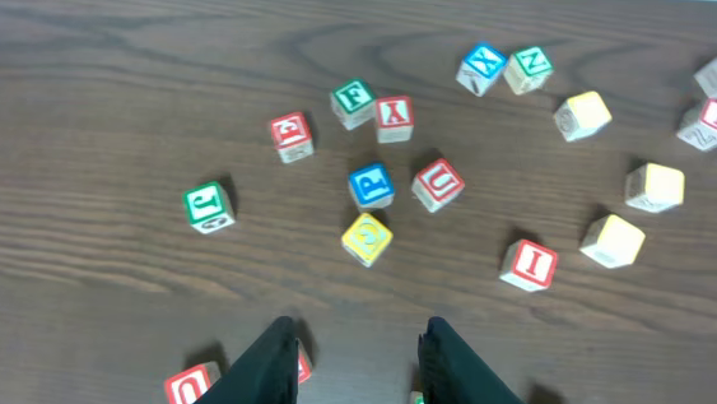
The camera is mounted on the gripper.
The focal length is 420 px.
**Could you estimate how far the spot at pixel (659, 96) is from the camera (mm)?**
It's 404 mm away.

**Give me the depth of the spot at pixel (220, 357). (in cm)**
It's about 33.1 cm away.

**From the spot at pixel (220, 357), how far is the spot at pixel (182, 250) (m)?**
Estimated: 0.095 m.

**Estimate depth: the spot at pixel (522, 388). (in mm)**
Roughly 326 mm.

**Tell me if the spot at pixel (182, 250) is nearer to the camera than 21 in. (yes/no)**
yes

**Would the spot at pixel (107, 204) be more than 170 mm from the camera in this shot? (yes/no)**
yes

